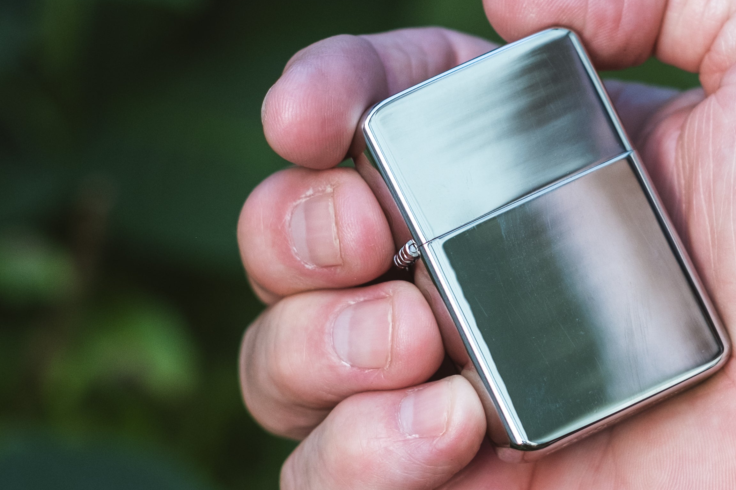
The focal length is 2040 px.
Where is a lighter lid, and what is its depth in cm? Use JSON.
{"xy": [491, 133], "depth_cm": 30.3}
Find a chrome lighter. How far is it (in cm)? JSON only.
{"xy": [543, 245], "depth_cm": 30.2}
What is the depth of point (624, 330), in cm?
30.0
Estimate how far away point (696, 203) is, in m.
0.321
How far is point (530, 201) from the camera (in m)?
0.303
